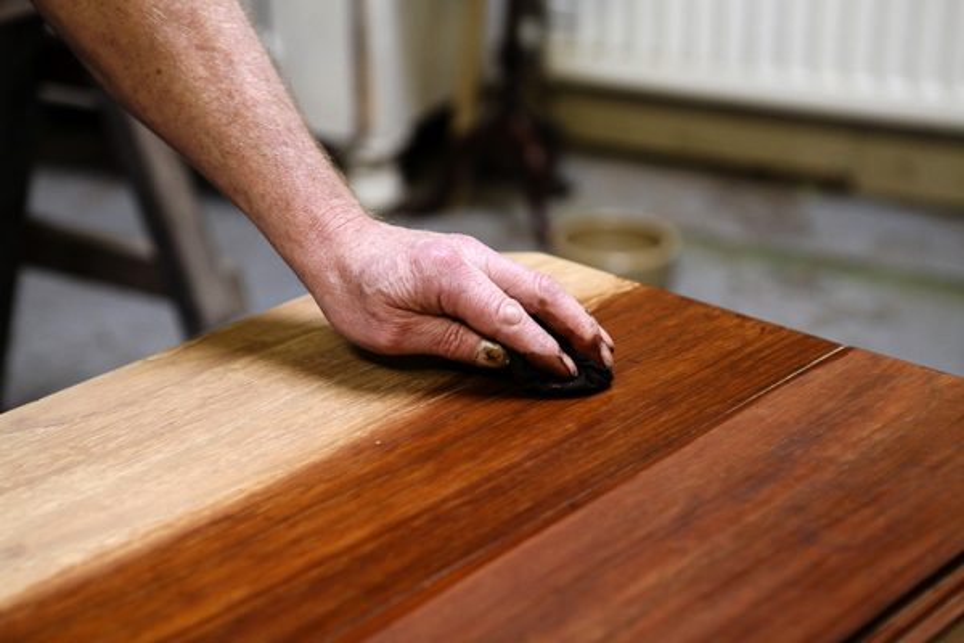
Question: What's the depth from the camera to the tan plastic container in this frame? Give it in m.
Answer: 3.50 m.

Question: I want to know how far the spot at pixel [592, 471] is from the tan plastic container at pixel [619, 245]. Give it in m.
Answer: 2.08 m.

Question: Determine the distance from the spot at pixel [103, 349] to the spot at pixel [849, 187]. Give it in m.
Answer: 1.81 m.

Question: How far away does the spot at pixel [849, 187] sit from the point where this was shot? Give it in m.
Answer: 4.22 m.

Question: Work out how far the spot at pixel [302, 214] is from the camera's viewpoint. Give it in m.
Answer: 1.66 m.

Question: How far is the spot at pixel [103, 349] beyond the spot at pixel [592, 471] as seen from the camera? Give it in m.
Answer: 2.00 m.

